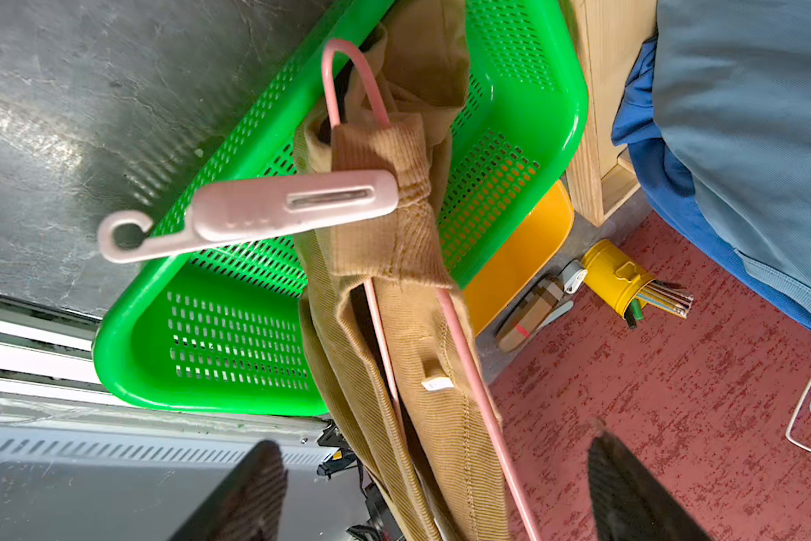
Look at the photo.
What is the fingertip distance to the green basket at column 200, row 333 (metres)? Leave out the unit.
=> 0.314
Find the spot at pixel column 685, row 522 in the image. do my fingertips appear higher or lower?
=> higher
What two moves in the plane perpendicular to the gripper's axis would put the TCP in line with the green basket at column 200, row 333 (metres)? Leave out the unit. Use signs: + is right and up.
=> -0.188, -0.147
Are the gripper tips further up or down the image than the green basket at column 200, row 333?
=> down
